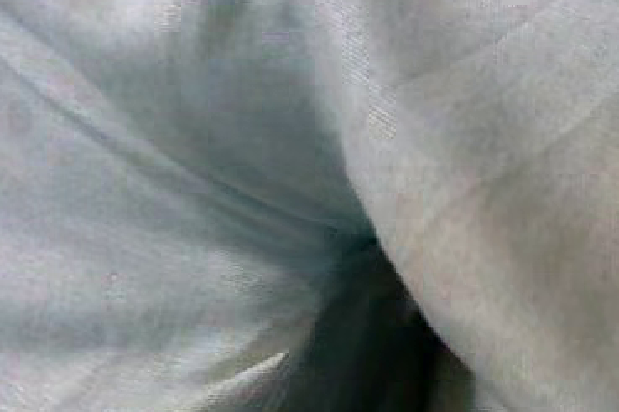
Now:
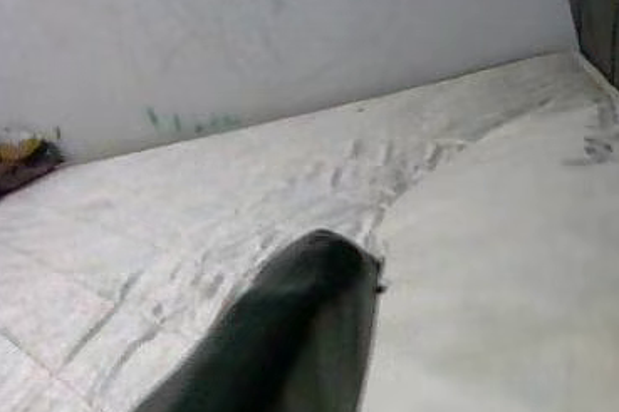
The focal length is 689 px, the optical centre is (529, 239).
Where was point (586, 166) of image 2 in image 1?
out of view
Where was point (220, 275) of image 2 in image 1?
out of view
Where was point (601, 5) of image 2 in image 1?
out of view
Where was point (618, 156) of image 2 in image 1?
out of view
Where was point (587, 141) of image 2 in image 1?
out of view
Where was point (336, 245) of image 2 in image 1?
on the gripper
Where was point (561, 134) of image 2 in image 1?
out of view
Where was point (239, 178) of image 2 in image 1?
out of view
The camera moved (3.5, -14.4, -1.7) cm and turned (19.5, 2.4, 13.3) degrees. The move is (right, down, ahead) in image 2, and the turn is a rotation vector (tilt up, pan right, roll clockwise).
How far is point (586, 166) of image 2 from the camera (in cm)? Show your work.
In image 1: out of view, so can't triangulate
Depth by eye ≈ 40.4 cm
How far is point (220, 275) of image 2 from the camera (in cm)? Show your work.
In image 1: out of view, so can't triangulate
Depth by eye ≈ 78.0 cm
